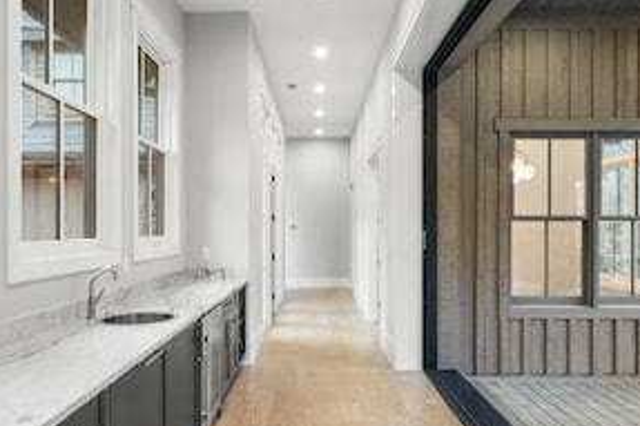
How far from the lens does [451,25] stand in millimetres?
4190

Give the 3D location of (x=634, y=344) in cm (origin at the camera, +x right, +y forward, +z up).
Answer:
(277, 513, -117)

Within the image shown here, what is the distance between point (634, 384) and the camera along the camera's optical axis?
4856 mm

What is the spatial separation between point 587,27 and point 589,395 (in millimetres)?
3126

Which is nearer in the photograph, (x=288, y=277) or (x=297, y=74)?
(x=297, y=74)

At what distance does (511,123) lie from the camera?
522cm

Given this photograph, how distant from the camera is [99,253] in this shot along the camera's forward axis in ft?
10.5

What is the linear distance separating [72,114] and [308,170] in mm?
9373

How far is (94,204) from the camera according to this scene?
11.0 feet

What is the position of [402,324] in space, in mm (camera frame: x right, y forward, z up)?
(748, 5304, -1029)

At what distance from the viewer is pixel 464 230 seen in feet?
17.2

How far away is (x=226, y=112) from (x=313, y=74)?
2.38 m

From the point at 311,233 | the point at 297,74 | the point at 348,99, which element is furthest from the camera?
the point at 311,233

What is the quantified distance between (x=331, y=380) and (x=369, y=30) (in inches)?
133

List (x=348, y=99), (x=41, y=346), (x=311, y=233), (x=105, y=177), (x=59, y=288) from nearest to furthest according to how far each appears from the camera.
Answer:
(x=41, y=346)
(x=59, y=288)
(x=105, y=177)
(x=348, y=99)
(x=311, y=233)

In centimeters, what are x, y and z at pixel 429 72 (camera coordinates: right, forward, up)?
(96, 529, 122)

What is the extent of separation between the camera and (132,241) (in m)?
3.76

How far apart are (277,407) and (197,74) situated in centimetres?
311

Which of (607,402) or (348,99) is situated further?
(348,99)

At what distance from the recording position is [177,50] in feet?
17.0

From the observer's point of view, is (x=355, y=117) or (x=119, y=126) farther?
(x=355, y=117)

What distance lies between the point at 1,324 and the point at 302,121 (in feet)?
29.0

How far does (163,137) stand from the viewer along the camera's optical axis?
16.5 ft
